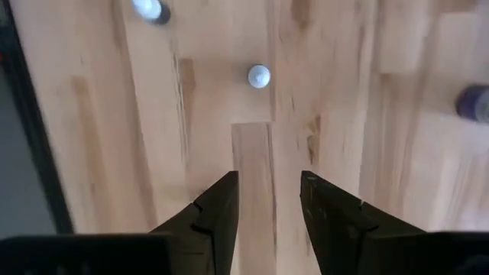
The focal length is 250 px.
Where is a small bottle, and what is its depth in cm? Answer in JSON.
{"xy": [472, 102], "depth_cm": 23.0}
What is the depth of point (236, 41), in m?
0.218
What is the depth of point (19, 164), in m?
0.247
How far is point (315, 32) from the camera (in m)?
0.217
